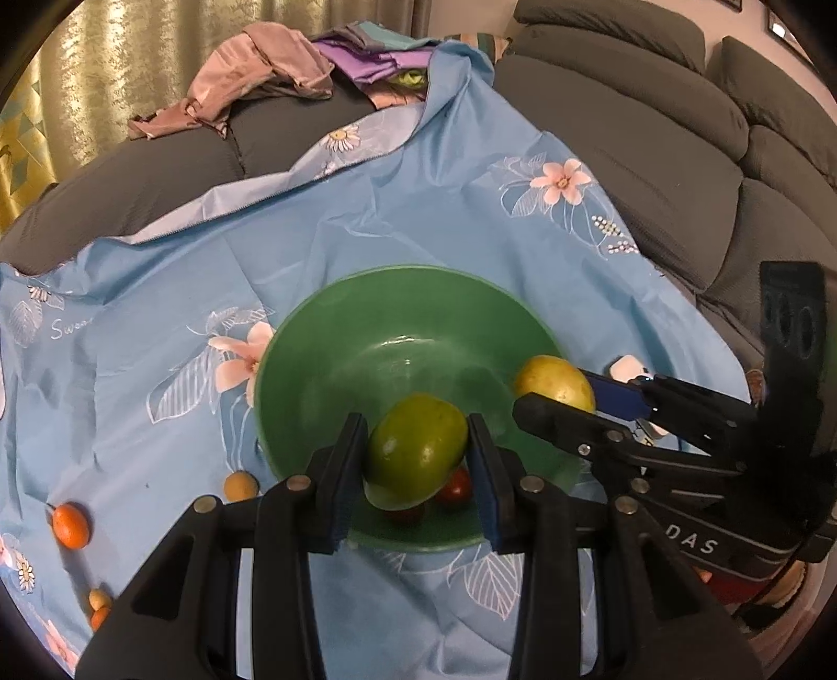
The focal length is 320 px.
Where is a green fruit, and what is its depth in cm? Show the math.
Position in the image: (417, 444)
Edges: (375, 427), (447, 479)
Size in the image = √((447 − 375)² + (479 − 427)²) = 89 px
Real size ≈ 2.9 cm
Distance = focal length × real size ÷ size in the image = 320 × 2.9 ÷ 89 = 10.4 cm
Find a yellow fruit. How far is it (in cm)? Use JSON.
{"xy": [550, 376], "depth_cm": 13.5}
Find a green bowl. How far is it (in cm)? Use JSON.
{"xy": [382, 336], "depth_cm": 27.5}
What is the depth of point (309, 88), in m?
0.38
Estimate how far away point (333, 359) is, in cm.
25.3
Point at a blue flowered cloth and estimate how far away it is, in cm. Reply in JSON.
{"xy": [146, 395], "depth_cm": 21.3}
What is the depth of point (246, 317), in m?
0.29
